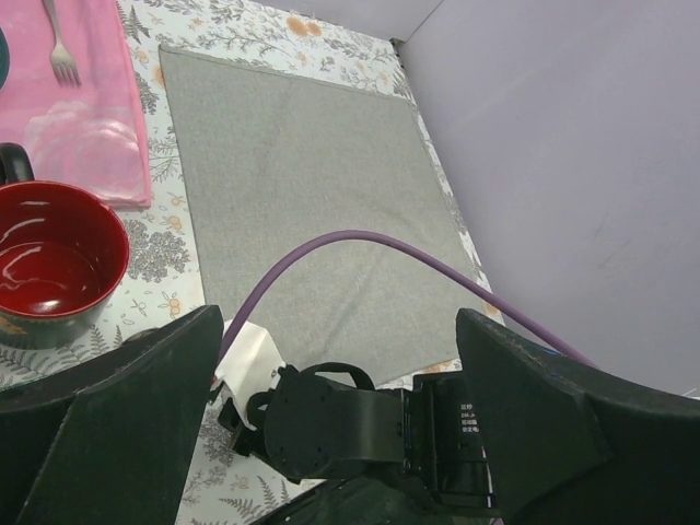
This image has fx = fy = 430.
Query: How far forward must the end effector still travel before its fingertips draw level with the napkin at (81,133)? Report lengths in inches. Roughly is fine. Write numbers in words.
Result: Twelve inches.
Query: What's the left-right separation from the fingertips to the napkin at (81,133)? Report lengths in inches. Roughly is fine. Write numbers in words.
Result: Left eleven inches.
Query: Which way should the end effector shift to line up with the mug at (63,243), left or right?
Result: Left.
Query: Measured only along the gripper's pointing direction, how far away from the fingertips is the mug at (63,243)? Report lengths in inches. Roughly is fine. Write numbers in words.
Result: Seven inches.
